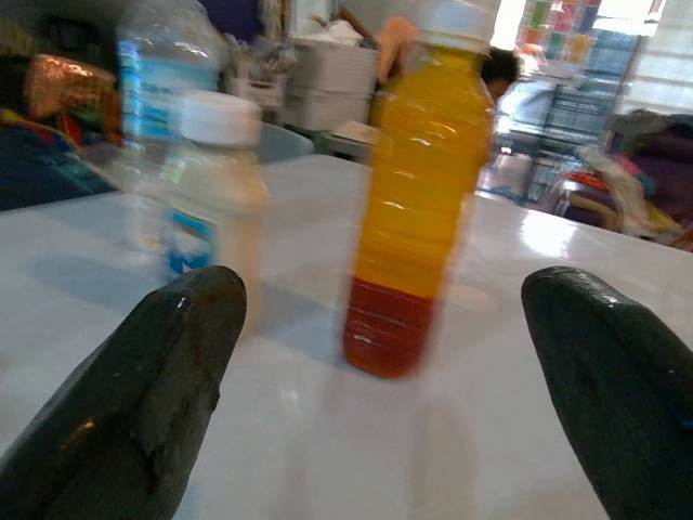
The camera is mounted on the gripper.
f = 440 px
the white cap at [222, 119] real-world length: 39 mm
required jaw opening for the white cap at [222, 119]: 24 mm
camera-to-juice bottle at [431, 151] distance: 206 mm
